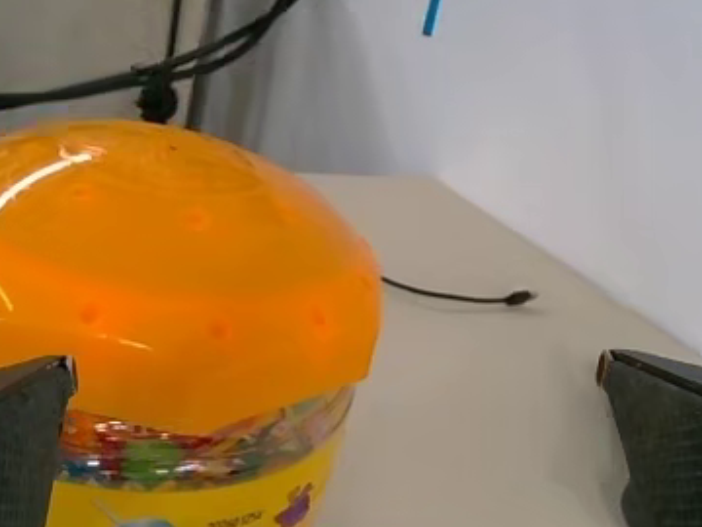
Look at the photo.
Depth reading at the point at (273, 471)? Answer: approx. 0.197 m
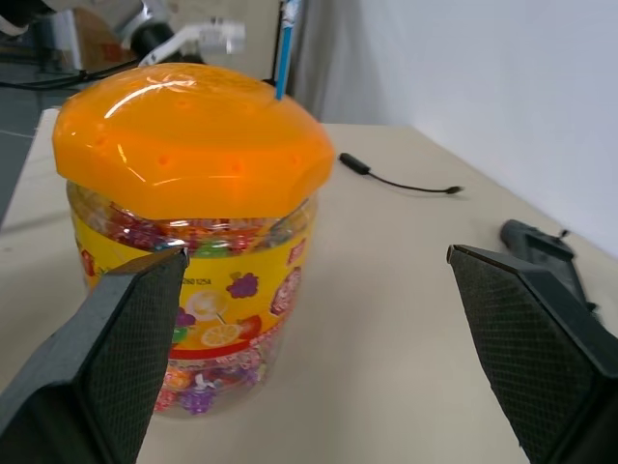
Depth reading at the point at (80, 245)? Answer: approx. 0.182 m
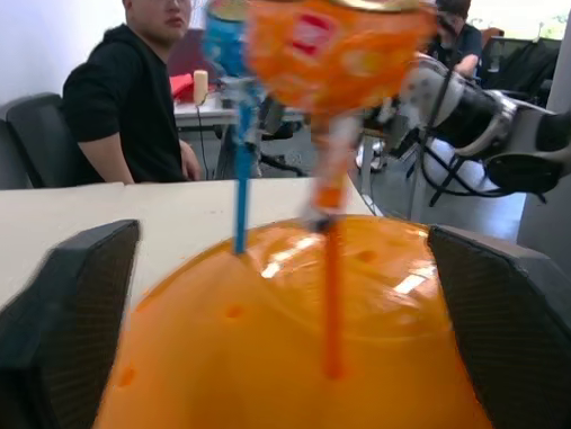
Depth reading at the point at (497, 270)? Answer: approx. 0.079 m
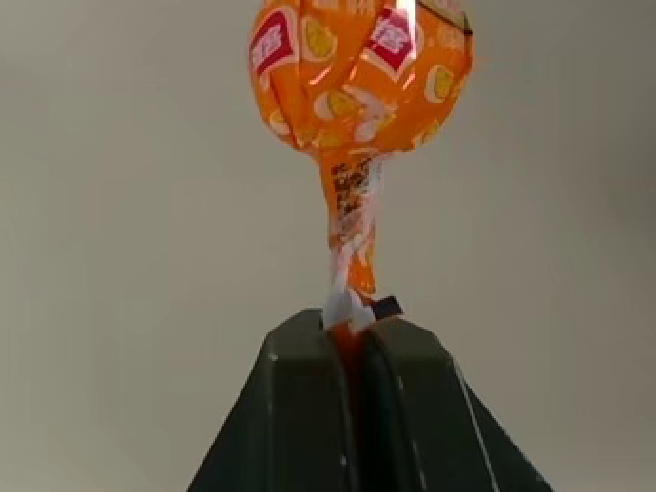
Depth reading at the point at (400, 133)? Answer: approx. 0.099 m
